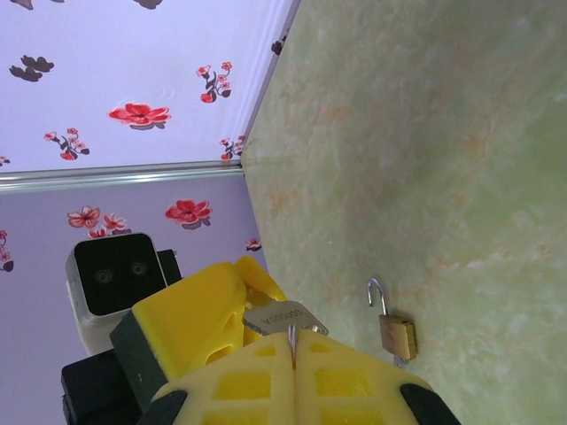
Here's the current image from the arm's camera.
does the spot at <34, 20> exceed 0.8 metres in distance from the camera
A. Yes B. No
B
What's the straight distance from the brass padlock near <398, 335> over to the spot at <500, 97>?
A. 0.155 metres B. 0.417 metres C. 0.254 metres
C
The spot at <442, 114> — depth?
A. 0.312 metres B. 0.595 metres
A
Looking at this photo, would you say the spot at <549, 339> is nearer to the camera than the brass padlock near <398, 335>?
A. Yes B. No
A
